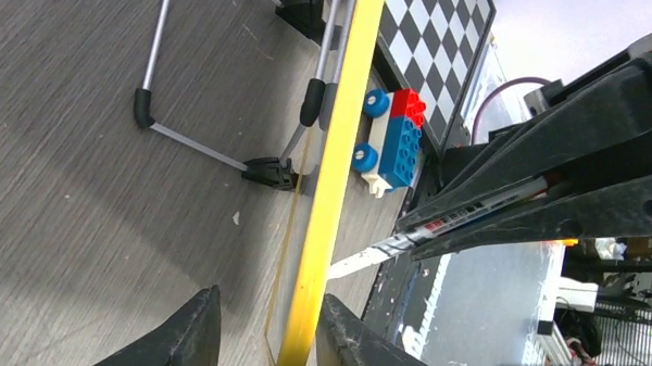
- Turning the camera which way, right or left, would succeed in moving the thin silver rod seen at (x=157, y=126) toward the centre of the frame? Format: JSON
- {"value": "left"}
- If someone meant to list the thin silver rod seen at (x=157, y=126) and the marker seen at (x=406, y=240) from left to right but mistakenly went right to left, which would they name first, the marker seen at (x=406, y=240) or the thin silver rod seen at (x=157, y=126)? Format: JSON
- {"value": "the marker"}
